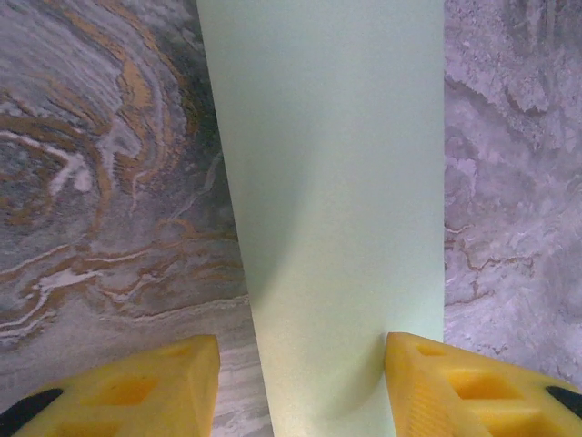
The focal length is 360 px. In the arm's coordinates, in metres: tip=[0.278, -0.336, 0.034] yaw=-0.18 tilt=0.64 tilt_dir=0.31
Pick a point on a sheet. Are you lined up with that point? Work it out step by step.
Sheet: pixel (327, 182)
Going straight down, the gripper lands at: (300, 353)
Error right in the picture ≈ 0.004 m
Error up in the picture ≈ 0.045 m
Picture right, in the arm's axes = (cos(yaw), sin(yaw)) = (cos(-0.18), sin(-0.18)) = (0.984, -0.179)
Picture up, in the arm's axes = (-sin(yaw), cos(yaw)) = (0.179, 0.984)
Move = error right × picture right + error up × picture up = 0.004 × (0.984, -0.179) + 0.045 × (0.179, 0.984) = (0.012, 0.044) m
New position = tip + move = (0.278, -0.336) + (0.012, 0.044) = (0.290, -0.292) m
Length of the move = √(0.012² + 0.044²) = 0.046 m
Lined up (within 0.02 m)? 0.046 ≥ 0.02, so no
